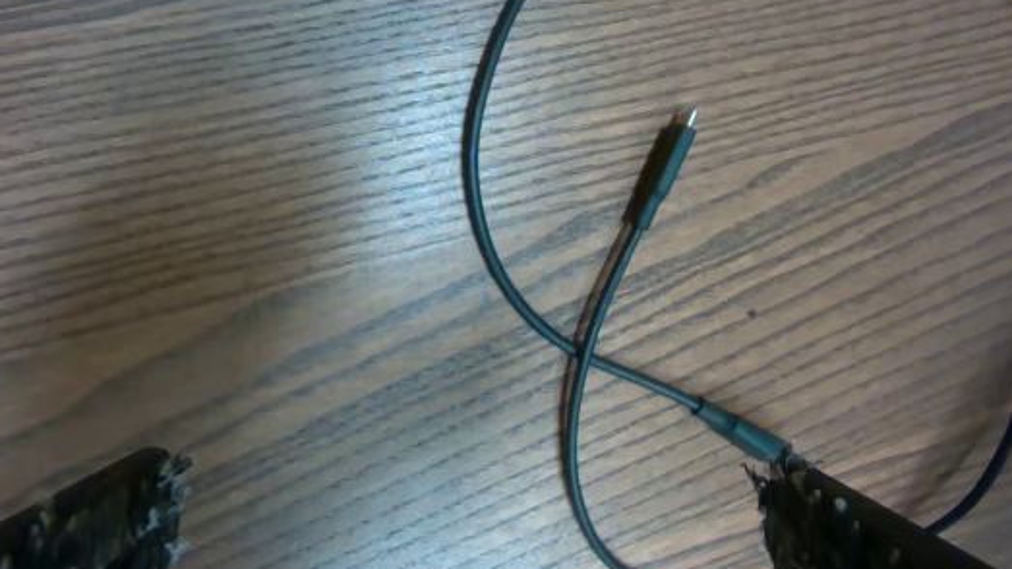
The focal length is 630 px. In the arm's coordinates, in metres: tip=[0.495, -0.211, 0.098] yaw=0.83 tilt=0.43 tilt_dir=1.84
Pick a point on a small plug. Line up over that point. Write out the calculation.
Small plug: at (676, 138)
Spot straight below the gripper: (399, 345)
Offset right in the image ≈ 0.088 m
Offset up in the image ≈ 0.065 m
Image right, in the arm's axes = (cos(yaw), sin(yaw)) = (cos(0.83), sin(0.83)) = (0.675, 0.738)
Image up, in the arm's axes = (-sin(yaw), cos(yaw)) = (-0.738, 0.675)
Move = offset right · image right + offset up · image up = 0.088 · (0.675, 0.738) + 0.065 · (-0.738, 0.675) = (0.011, 0.109) m
New position = tip + move = (0.495, -0.211) + (0.011, 0.109) = (0.506, -0.102) m
Length of the move = √(0.011² + 0.109²) = 0.110 m
Lined up to begin with (within 0.02 m)? 0.110 ≥ 0.02, so no
